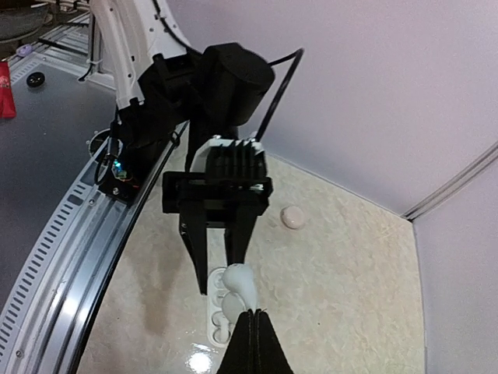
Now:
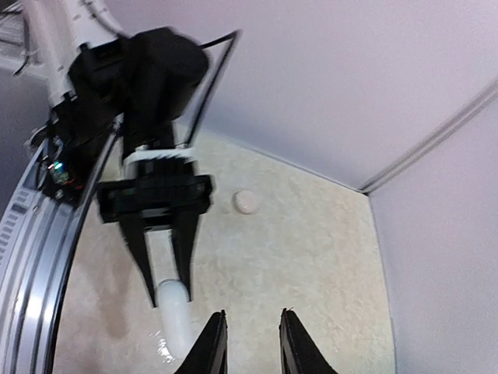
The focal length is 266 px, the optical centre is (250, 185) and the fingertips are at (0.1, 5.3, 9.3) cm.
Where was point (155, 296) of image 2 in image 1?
[206, 285]
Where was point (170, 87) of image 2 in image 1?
[239, 94]
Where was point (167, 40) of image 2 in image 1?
[236, 54]
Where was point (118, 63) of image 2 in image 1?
[187, 75]
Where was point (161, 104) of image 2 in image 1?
[230, 109]
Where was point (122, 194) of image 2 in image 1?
[188, 183]
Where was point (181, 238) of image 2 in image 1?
[238, 231]
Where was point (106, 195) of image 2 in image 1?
[173, 183]
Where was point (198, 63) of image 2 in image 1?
[265, 74]
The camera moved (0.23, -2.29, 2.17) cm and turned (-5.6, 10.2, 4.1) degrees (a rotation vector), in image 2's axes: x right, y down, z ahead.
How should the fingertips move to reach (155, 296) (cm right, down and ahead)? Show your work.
Same point in image 1: (206, 285)
Lens distortion: too large to triangulate
Estimated depth ≈ 18.6 cm
Right of the camera ≈ -7.4 cm
Down from the camera ≈ 8.6 cm
From the fingertips = (right, down, depth) - fingertips = (-7.4, 8.6, 18.6) - (0.1, 5.3, 9.3) = (-7.5, 3.3, 9.3) cm
Is that point where the fingertips would close? no
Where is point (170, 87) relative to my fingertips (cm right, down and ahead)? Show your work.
Same point in image 1: (239, 94)
Lens distortion: too large to triangulate
Estimated depth ≈ 19.1 cm
Right of the camera ≈ -6.2 cm
Down from the camera ≈ -7.6 cm
From the fingertips = (right, down, depth) - fingertips = (-6.2, -7.6, 19.1) - (0.1, 5.3, 9.3) = (-6.3, -12.9, 9.8) cm
Is that point where the fingertips would close? no
